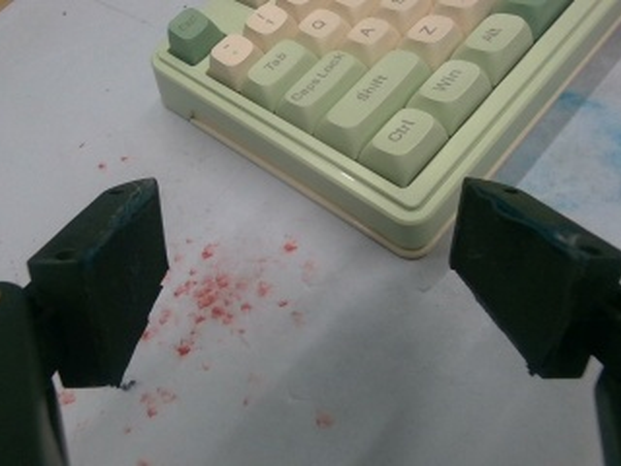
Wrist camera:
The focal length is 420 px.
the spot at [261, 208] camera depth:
6.4 in
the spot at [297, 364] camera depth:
5.1 in
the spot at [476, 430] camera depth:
4.4 in
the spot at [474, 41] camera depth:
5.4 in
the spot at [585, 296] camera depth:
3.0 in
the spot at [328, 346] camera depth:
5.1 in
